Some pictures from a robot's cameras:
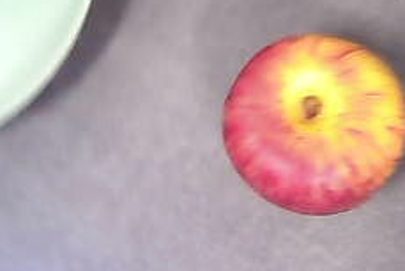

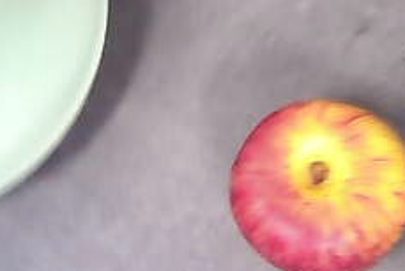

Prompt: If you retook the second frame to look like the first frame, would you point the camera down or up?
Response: down

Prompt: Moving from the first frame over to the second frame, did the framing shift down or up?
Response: up

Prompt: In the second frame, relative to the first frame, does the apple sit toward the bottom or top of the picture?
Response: bottom

